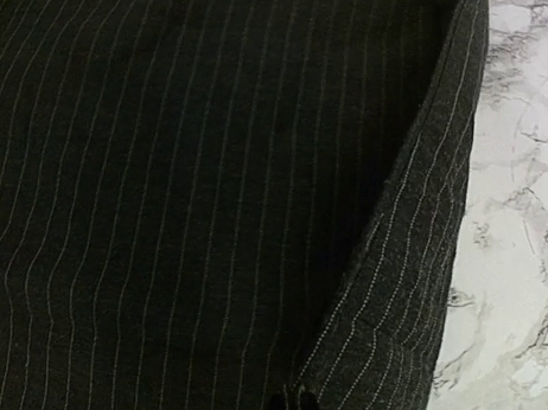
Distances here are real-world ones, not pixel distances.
[INFO] d(point 133,309, point 110,372): 1.1in
[INFO] d(point 486,70, point 331,333): 8.2in
[INFO] d(point 516,230, point 74,384): 9.9in
[INFO] depth at point 74,384: 5.7in
[INFO] point 534,358 distance from lens: 7.9in
[INFO] camera range gap point 486,70 over point 133,309: 3.1in
[INFO] distance from camera to point 331,333: 5.4in
